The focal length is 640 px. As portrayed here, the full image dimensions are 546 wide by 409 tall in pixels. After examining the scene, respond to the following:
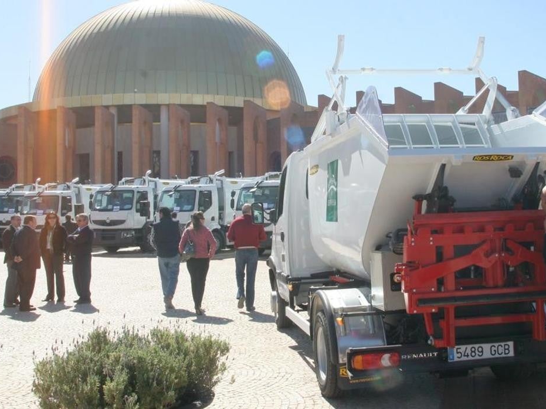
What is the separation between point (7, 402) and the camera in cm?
599

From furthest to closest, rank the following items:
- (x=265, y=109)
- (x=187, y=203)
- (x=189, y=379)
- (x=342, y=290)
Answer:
1. (x=265, y=109)
2. (x=187, y=203)
3. (x=342, y=290)
4. (x=189, y=379)

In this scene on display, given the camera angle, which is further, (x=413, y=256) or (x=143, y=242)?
(x=143, y=242)

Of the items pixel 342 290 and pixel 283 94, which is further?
pixel 283 94

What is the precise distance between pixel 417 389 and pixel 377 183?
2283 millimetres

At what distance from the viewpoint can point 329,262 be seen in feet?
24.5

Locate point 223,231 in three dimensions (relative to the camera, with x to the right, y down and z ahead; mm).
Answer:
(-1851, 1004, 24011)

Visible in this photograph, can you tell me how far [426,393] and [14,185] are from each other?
26541 mm

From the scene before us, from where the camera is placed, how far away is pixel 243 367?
718cm

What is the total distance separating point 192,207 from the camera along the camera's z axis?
78.8ft

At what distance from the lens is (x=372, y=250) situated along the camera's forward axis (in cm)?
559

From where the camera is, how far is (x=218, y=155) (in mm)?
44492

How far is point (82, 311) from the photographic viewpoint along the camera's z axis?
11327mm

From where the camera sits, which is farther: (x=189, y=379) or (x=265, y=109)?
(x=265, y=109)

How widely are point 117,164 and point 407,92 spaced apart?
23.0 metres

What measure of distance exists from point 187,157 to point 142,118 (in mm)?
4265

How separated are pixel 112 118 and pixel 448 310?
45.5m

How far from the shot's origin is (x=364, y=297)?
5792mm

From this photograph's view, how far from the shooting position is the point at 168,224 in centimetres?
1137

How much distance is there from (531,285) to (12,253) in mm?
9433

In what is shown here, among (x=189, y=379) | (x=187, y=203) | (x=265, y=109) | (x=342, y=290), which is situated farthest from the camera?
(x=265, y=109)

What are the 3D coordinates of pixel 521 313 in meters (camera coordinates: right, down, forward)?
(2.10, 0.92, 5.30)

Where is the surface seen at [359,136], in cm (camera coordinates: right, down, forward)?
(77, -60, 564)
